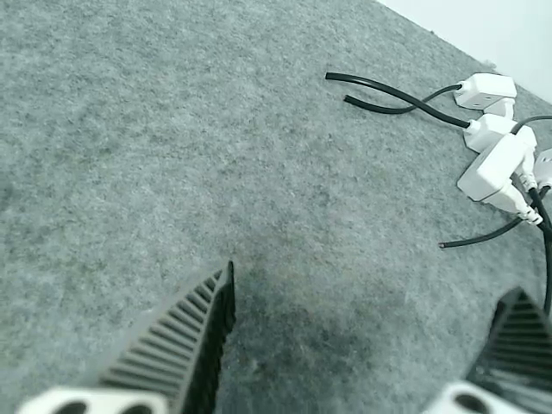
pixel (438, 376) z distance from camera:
0.21 meters
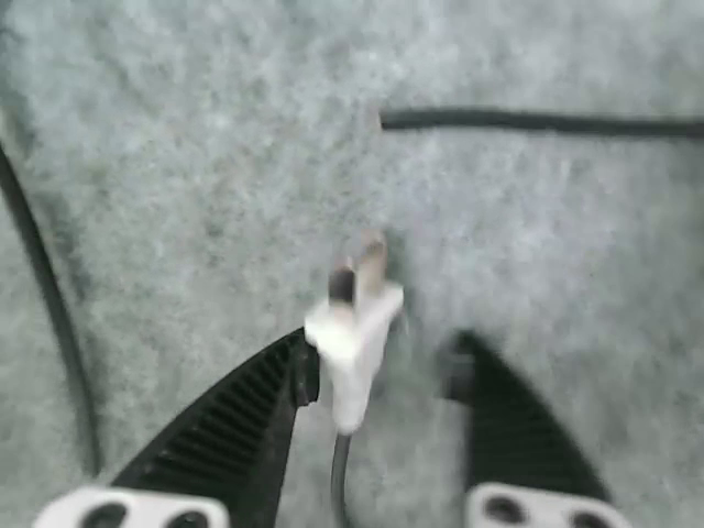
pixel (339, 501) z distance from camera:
0.15 meters
